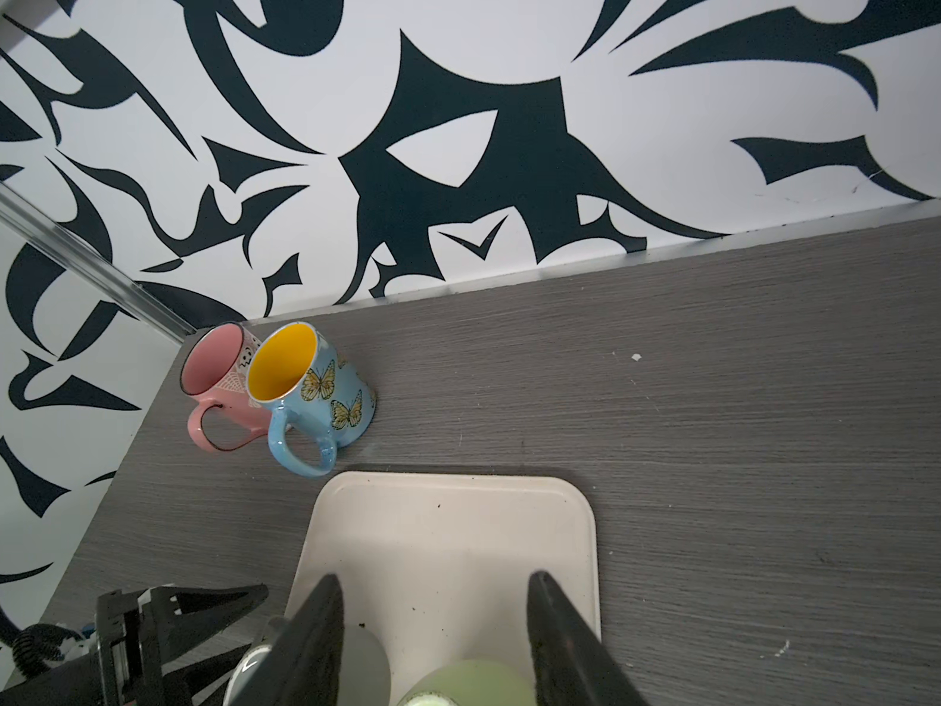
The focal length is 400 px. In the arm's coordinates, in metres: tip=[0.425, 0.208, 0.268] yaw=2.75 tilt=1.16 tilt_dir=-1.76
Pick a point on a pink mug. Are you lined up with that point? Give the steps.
Pink mug: at (201, 376)
Spot straight below the gripper: (593, 655)
Error right in the image ≈ -0.350 m
Error up in the image ≈ 0.236 m
Image right, in the arm's axes = (cos(yaw), sin(yaw)) = (cos(2.75), sin(2.75)) = (-0.924, 0.382)
Image up, in the arm's axes = (-sin(yaw), cos(yaw)) = (-0.382, -0.924)
Move = error right × image right + error up × image up = -0.350 × (-0.924, 0.382) + 0.236 × (-0.382, -0.924) = (0.233, -0.352) m
Goal = tip + move = (0.425, 0.208) + (0.233, -0.352) = (0.658, -0.144) m
Distance to move = √(0.233² + (-0.352)²) = 0.422 m
Lined up (within 0.02 m)? 0.422 ≥ 0.02, so no
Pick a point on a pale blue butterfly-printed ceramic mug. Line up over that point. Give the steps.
Pale blue butterfly-printed ceramic mug: at (312, 391)
Spot straight below the gripper: (593, 655)
Error right in the image ≈ -0.197 m
Error up in the image ≈ 0.187 m
Image right, in the arm's axes = (cos(yaw), sin(yaw)) = (cos(2.75), sin(2.75)) = (-0.924, 0.382)
Image up, in the arm's axes = (-sin(yaw), cos(yaw)) = (-0.382, -0.924)
Move = error right × image right + error up × image up = -0.197 × (-0.924, 0.382) + 0.187 × (-0.382, -0.924) = (0.111, -0.248) m
Goal = tip + move = (0.425, 0.208) + (0.111, -0.248) = (0.536, -0.040) m
Distance to move = √(0.111² + (-0.248)²) = 0.272 m
Lined up to begin with (within 0.02 m)? 0.272 ≥ 0.02, so no
